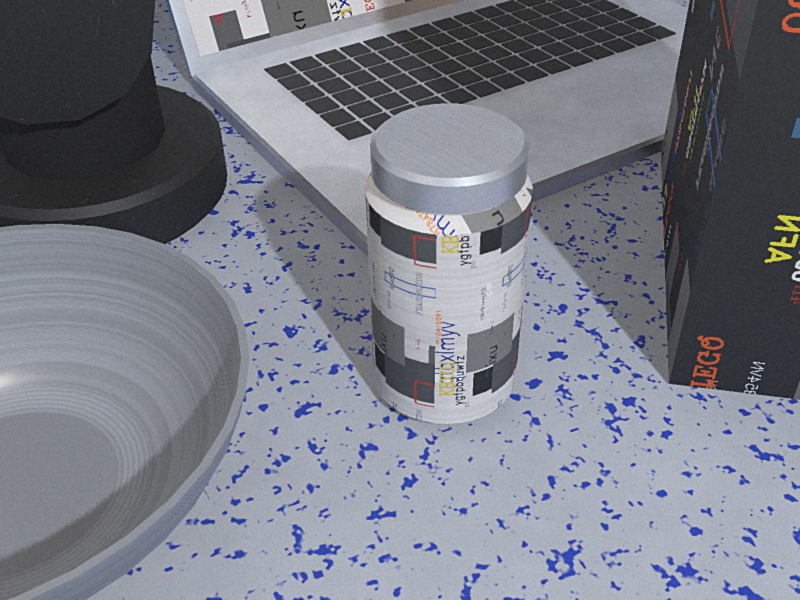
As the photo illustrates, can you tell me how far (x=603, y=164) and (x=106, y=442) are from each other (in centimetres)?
30.8

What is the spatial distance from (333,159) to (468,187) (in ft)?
0.755

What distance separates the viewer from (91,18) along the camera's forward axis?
41.0cm

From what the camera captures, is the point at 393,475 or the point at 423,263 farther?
the point at 393,475

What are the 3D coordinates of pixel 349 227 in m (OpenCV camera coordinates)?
(-0.026, -0.037, 0.485)

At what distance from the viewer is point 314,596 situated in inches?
12.97

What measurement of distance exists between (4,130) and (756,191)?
0.354m

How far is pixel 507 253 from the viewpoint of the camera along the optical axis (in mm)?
339

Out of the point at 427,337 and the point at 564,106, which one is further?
the point at 564,106

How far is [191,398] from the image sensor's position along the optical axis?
37.4cm

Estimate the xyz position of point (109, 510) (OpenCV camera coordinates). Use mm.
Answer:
(-109, 79, 354)

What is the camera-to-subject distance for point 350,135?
0.552 metres

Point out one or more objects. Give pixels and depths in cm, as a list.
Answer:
- laptop (429, 53): 63.6 cm

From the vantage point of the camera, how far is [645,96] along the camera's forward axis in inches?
23.08

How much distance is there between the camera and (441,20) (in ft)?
2.223

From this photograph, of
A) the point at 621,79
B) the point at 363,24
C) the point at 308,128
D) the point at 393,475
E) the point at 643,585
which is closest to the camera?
the point at 643,585

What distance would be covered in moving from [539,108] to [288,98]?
15.6cm

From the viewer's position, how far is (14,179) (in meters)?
0.478
